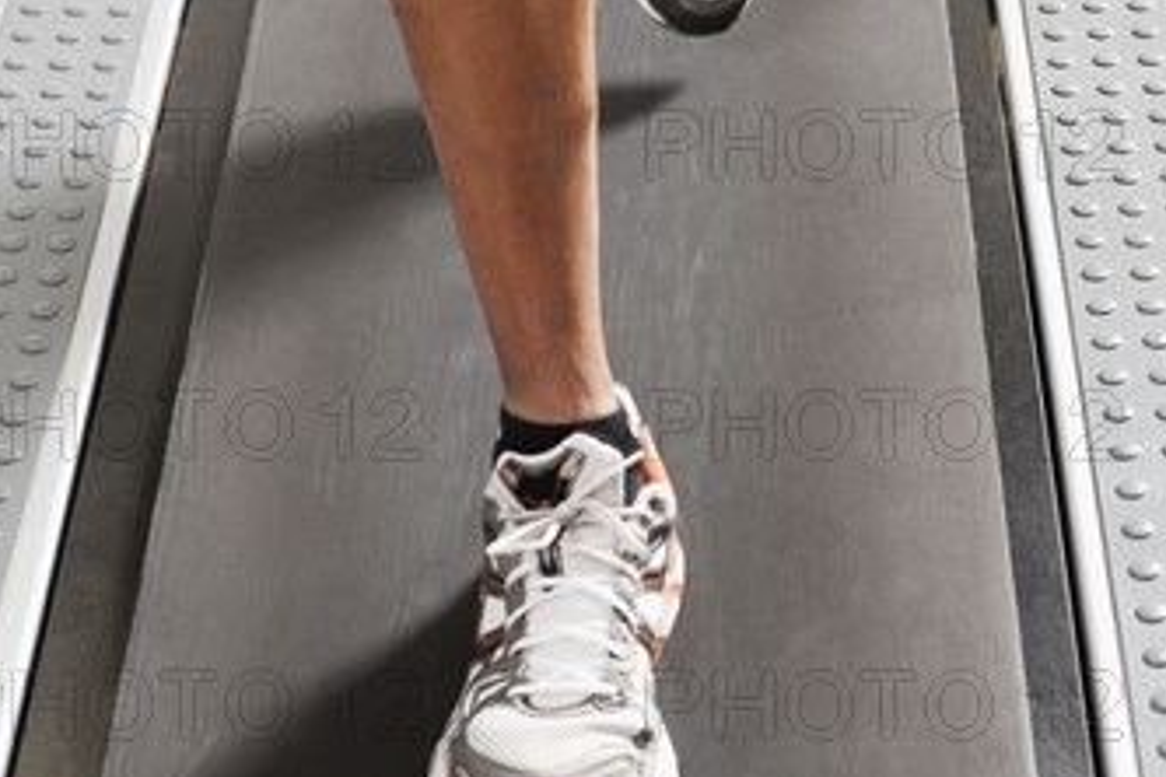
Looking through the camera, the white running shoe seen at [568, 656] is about 2.11 m away.
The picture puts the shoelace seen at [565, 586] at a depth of 2.13 m.
